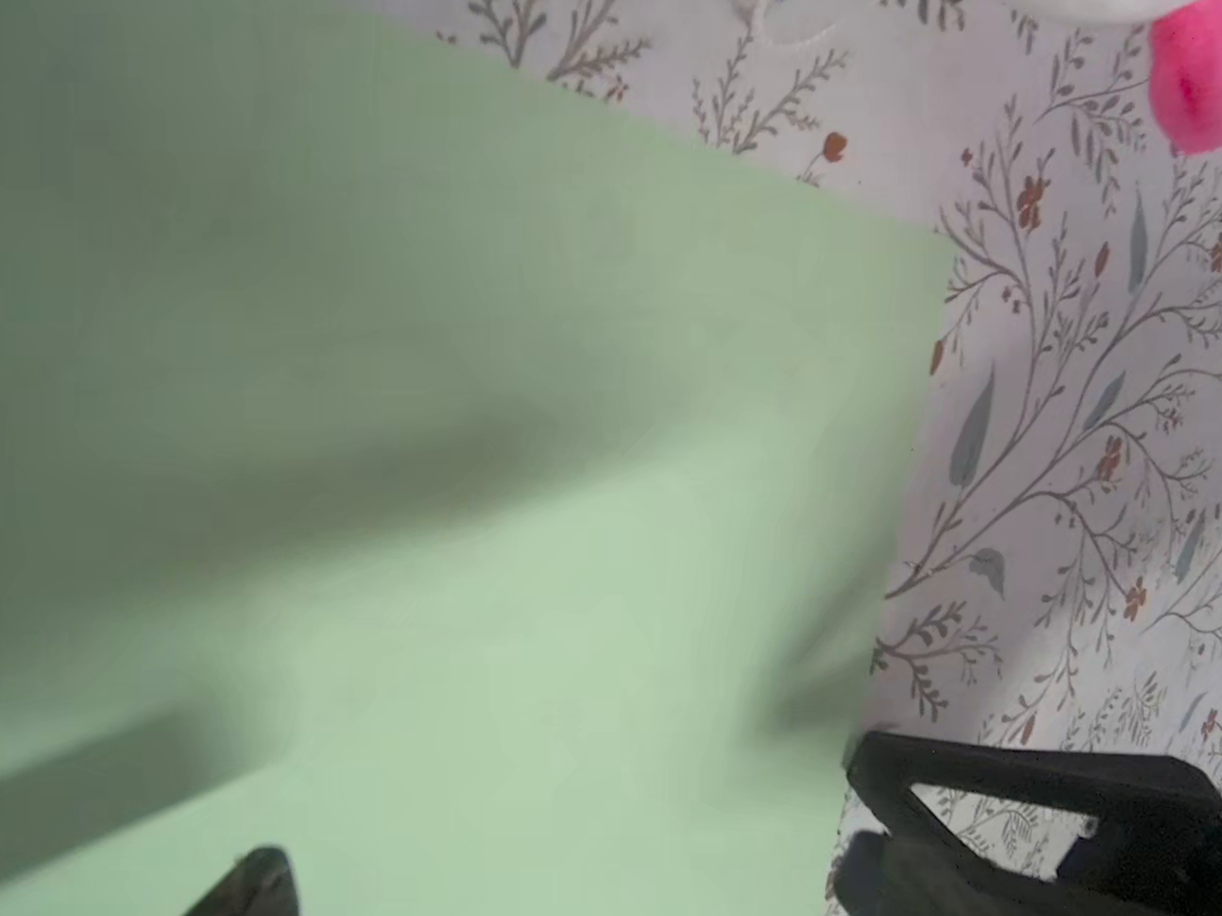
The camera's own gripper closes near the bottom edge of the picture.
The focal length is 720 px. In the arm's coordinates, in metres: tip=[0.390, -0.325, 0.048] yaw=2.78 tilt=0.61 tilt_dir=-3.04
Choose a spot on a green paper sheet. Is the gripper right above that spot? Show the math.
Green paper sheet: at (388, 415)
Going straight down, the gripper lands at: (464, 738)
Offset right in the picture ~ -0.010 m
Offset up in the picture ~ 0.056 m
Picture right, in the arm's axes = (cos(yaw), sin(yaw)) = (cos(2.78), sin(2.78)) = (-0.935, 0.354)
Picture up, in the arm's axes = (-sin(yaw), cos(yaw)) = (-0.354, -0.935)
Move = offset right * picture right + offset up * picture up = -0.010 * (-0.935, 0.354) + 0.056 * (-0.354, -0.935) = (-0.010, -0.056) m
Target = tip + move = (0.390, -0.325) + (-0.010, -0.056) = (0.380, -0.381) m
Length of the move = sqrt((-0.010)**2 + (-0.056)**2) = 0.057 m
Lined up (within 0.02 m)? 0.057 >= 0.02, so no
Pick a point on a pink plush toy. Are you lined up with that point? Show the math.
Pink plush toy: at (1201, 36)
Going straight down, the gripper lands at: (464, 738)
Offset right in the picture ~ 0.119 m
Offset up in the picture ~ 0.113 m
Picture right, in the arm's axes = (cos(yaw), sin(yaw)) = (cos(2.78), sin(2.78)) = (-0.935, 0.354)
Picture up, in the arm's axes = (-sin(yaw), cos(yaw)) = (-0.354, -0.935)
Move = offset right * picture right + offset up * picture up = 0.119 * (-0.935, 0.354) + 0.113 * (-0.354, -0.935) = (-0.151, -0.064) m
Target = tip + move = (0.390, -0.325) + (-0.151, -0.064) = (0.239, -0.389) m
Length of the move = sqrt((-0.151)**2 + (-0.064)**2) = 0.164 m
Lined up (within 0.02 m)? 0.164 >= 0.02, so no
